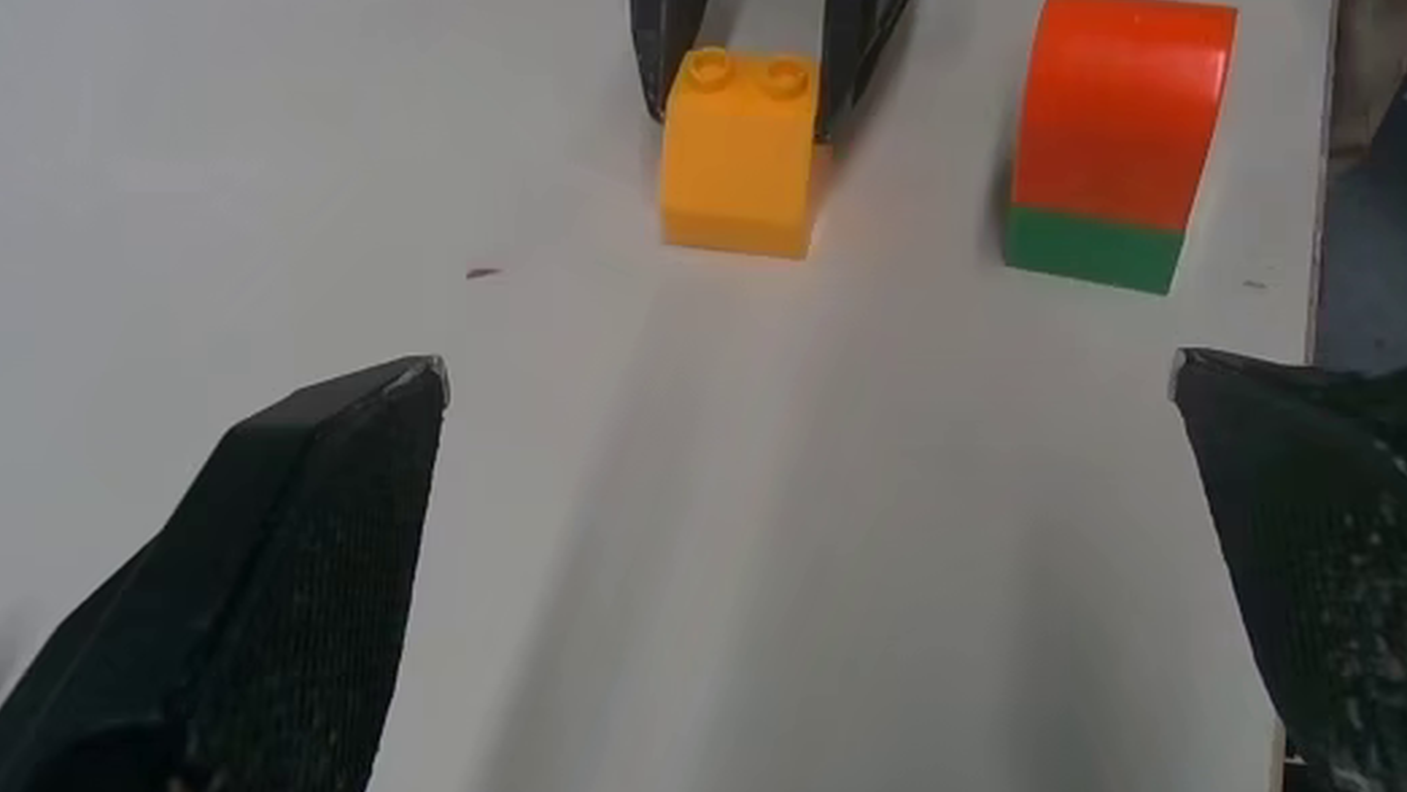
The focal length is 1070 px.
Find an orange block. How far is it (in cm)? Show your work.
Location: (739, 111)
Opposite edges: (732, 248), (745, 54)
Span in pixels = √((745 - 732)² + (248 - 54)²) = 194 px
Actual span ≈ 4.0 cm
Depth = focal length · actual span / span in pixels = 1070 · 4.0 / 194 = 22.1 cm
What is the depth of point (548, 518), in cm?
19.9
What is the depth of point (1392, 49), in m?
0.83
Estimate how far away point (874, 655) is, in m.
0.17
